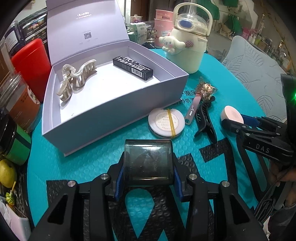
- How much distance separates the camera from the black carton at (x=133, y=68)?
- ~222 mm
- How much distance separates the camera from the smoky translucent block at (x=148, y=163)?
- ~89 mm
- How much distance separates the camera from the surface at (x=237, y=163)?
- ~139 mm
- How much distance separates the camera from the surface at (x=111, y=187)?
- ~67 mm
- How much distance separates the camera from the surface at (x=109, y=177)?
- ~72 mm
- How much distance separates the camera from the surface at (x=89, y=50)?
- ~213 mm
